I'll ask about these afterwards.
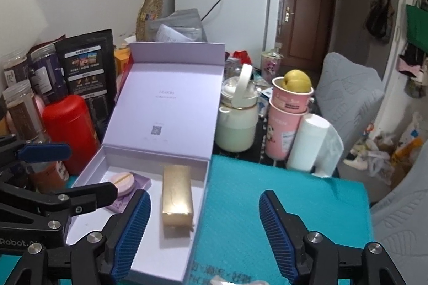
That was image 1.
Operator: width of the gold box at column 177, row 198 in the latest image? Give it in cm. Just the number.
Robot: 4.4
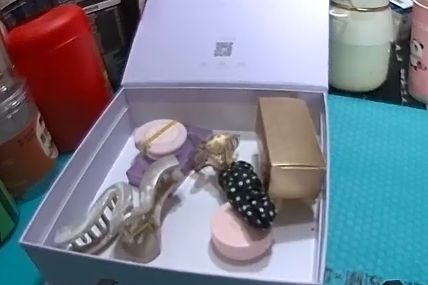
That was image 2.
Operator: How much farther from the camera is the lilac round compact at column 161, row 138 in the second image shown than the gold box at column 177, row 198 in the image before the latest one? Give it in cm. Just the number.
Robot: 7.0
